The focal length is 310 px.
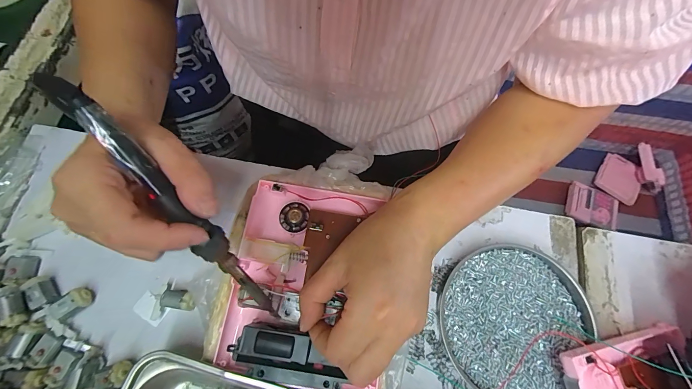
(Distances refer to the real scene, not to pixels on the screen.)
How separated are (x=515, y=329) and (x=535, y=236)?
99mm

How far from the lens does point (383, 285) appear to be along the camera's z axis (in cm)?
19.2

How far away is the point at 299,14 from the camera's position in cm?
22.5

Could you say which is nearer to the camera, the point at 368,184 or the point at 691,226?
the point at 368,184

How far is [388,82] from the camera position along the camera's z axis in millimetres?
264

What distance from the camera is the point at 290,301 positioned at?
25.9 centimetres

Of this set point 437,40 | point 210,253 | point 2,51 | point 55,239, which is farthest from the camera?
point 2,51

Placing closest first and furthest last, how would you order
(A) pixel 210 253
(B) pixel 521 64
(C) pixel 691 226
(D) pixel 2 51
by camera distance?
1. (A) pixel 210 253
2. (B) pixel 521 64
3. (D) pixel 2 51
4. (C) pixel 691 226

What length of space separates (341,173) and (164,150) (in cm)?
15.3

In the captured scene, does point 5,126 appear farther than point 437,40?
Yes

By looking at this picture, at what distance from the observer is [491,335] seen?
0.28 metres

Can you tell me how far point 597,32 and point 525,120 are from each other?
2.81 inches

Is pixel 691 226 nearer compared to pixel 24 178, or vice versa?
pixel 24 178

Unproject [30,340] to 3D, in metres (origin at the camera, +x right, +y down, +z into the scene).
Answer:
(-0.270, 0.125, 0.262)

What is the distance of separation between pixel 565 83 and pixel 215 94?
684 millimetres

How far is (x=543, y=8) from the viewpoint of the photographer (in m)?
0.19

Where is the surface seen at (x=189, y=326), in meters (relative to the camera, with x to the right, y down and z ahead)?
(-0.145, 0.122, 0.284)

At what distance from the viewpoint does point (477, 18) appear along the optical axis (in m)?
0.21

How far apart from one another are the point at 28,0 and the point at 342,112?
1.565 ft

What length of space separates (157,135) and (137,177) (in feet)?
0.10

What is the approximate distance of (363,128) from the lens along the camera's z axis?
1.053 feet

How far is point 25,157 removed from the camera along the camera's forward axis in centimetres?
32.4

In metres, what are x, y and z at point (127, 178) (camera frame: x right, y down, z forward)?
(-0.130, -0.009, 0.182)
